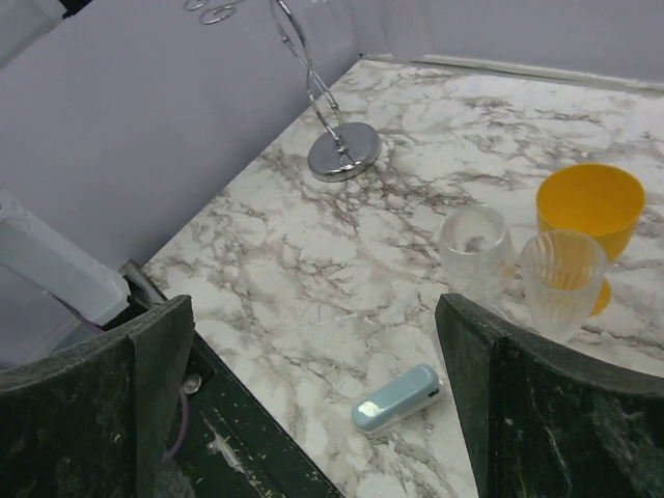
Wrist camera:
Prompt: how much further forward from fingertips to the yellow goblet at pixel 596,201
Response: 0.193 metres

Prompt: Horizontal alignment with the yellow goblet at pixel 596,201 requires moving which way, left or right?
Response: Right

